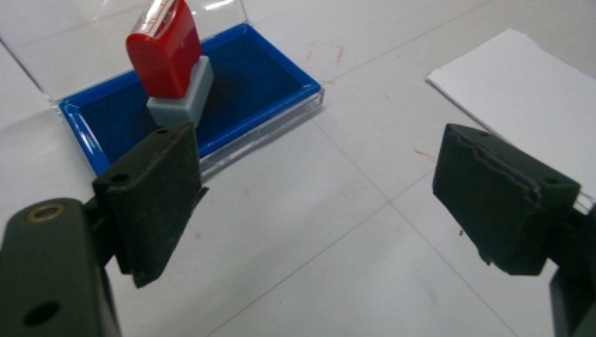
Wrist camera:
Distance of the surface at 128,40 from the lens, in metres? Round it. Approx. 0.13 metres
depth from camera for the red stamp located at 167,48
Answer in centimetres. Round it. Approx. 13 centimetres
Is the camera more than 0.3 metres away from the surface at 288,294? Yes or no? No
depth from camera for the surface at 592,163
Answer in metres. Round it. Approx. 0.18 metres
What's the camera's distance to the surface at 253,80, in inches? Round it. Approx. 8 inches
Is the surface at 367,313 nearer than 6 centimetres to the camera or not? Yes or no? No
